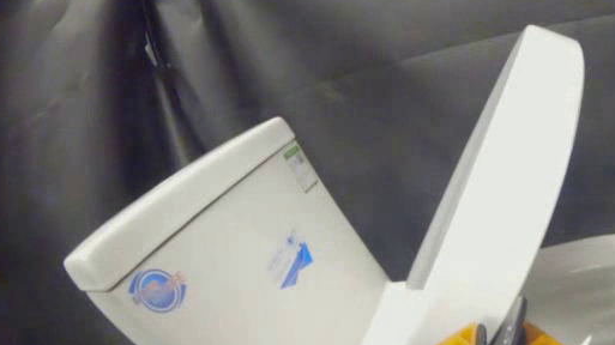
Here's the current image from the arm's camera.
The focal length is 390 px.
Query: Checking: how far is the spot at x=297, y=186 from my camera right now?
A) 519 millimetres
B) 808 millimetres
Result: A) 519 millimetres
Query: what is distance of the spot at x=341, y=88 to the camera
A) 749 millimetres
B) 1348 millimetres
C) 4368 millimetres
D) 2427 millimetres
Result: A) 749 millimetres
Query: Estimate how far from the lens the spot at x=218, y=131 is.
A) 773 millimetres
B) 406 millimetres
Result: A) 773 millimetres
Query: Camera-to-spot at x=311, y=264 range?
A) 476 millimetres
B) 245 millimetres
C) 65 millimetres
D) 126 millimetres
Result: A) 476 millimetres
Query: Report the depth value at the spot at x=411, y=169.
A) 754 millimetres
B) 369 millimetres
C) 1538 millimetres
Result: A) 754 millimetres
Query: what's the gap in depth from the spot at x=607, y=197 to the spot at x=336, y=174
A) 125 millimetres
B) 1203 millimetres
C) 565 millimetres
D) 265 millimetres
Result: D) 265 millimetres
